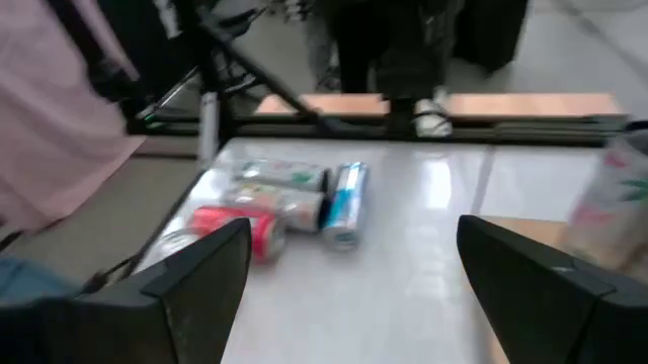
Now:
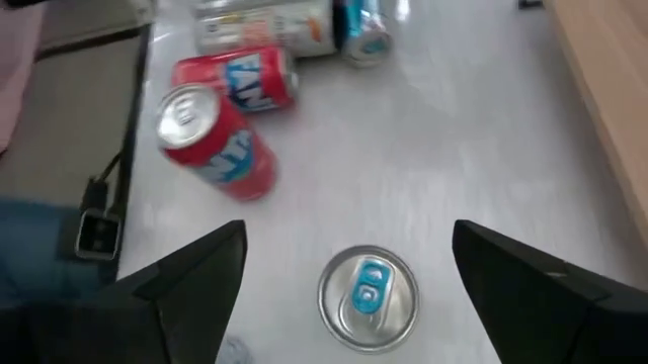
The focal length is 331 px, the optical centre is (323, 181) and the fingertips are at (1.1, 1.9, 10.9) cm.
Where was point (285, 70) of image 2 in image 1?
[272, 234]
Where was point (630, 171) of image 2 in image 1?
out of view
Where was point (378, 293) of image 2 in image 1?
out of view
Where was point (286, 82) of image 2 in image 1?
[269, 243]
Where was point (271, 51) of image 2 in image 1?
[267, 218]
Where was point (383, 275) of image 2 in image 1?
out of view
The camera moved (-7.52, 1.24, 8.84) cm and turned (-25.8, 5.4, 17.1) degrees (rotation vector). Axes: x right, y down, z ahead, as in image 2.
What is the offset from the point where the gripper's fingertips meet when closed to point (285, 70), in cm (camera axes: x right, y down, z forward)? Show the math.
In image 1: (272, 234)
Lens distortion: small
Without the rotation = (272, 234) rotated by (25.8, -5.4, -17.1) degrees = (234, 102)
Disparity in x = 234 − 285 = -51 px
Pixels from centre = 234 − 323 = -89 px
Depth = (focal length × move right − pixels from centre × move ahead) ÷ disparity = (331 × (-7.52) − (-89) × 8.84) ÷ (-51) = (-2489.12 − (-786.76)) ÷ (-51) = -1702.36 ÷ (-51) = 33.4 cm
Right of the camera ≈ -3.9 cm
Down from the camera ≈ -11.3 cm
Offset = (right, down, depth) − fingertips = (-3.9, -11.3, 33.4) − (1.1, 1.9, 10.9) = (-5.0, -13.2, 22.5) cm
Is that point where the fingertips would close? no
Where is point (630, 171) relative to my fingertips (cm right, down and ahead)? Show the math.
In image 1: out of view, so can't triangulate
Depth by eye ≈ 23.7 cm
Right of the camera ≈ 22.3 cm
Down from the camera ≈ -0.7 cm
Offset = (right, down, depth) − fingertips = (22.3, -0.7, 23.7) − (1.1, 1.9, 10.9) = (21.2, -2.6, 12.8) cm
Is that point where the fingertips would close? no
